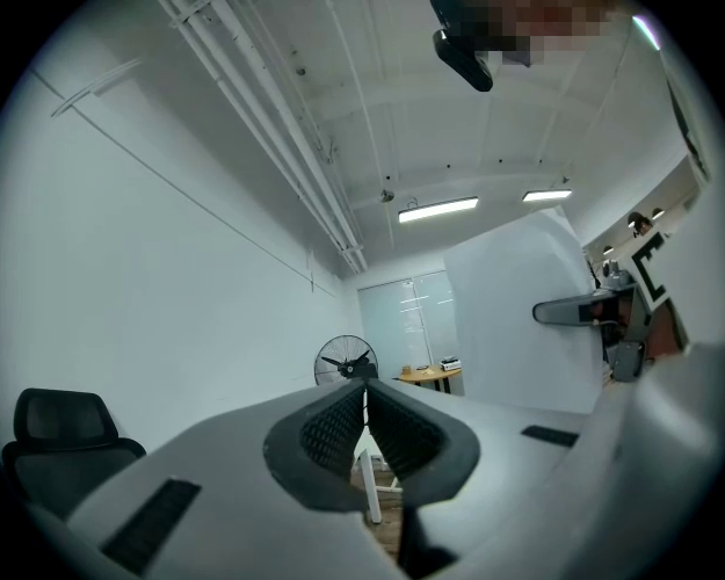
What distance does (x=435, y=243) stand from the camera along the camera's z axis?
139.12 inches

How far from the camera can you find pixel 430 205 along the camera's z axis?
7.479 ft

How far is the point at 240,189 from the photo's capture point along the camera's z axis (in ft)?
3.866

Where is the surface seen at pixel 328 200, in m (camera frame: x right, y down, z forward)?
(-0.360, -0.965, 1.738)

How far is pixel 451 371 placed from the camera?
86.32 inches

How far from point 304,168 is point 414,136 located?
184.9 cm

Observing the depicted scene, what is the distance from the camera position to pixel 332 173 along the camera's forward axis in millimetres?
1905

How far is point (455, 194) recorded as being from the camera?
9.678ft

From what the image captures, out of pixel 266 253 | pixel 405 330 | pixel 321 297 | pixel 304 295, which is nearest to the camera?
pixel 266 253

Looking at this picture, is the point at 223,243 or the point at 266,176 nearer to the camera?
the point at 223,243

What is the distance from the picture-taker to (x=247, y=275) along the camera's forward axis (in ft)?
3.815

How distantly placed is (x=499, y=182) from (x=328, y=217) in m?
3.453

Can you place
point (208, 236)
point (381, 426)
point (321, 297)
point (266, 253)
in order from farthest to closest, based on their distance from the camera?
point (321, 297)
point (266, 253)
point (208, 236)
point (381, 426)

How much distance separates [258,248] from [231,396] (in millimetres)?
1119

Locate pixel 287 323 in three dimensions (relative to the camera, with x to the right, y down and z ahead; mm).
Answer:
(-694, 305, 1525)

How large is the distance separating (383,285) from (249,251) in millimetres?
2690

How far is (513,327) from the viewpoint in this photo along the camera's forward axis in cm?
18.9

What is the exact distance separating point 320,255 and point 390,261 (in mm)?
1519

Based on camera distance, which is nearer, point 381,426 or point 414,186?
point 381,426

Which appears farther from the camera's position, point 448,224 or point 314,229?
point 448,224

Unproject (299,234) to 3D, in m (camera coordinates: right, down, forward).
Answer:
(-0.838, -0.739, 2.214)

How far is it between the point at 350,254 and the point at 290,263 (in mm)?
1341

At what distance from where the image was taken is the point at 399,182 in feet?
9.158
